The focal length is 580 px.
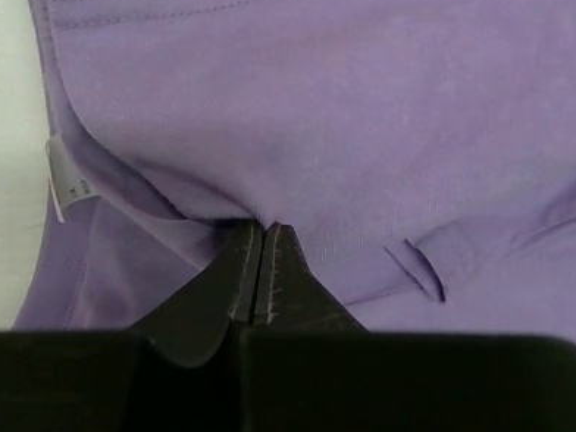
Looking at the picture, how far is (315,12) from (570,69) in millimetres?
96

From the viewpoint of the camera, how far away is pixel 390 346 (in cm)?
3.5

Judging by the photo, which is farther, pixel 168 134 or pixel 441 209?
pixel 441 209

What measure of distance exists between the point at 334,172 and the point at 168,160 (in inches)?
2.06

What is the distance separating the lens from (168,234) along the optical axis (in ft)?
0.57

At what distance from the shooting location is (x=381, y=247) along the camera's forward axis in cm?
21.3

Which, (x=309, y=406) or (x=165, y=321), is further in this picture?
(x=165, y=321)

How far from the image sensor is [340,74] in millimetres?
184

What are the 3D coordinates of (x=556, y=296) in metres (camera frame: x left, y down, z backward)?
(-0.111, 0.033, -0.240)

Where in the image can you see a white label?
[68,177]

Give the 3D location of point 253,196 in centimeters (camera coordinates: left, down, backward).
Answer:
(1.0, -0.6, -17.1)

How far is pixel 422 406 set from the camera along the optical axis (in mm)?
33

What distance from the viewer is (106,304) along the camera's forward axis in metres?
0.19

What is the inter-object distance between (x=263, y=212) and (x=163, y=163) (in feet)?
0.11

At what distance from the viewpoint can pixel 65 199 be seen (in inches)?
7.20

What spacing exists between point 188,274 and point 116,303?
2.5cm

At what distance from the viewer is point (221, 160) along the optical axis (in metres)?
0.17

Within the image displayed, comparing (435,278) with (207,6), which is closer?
(207,6)
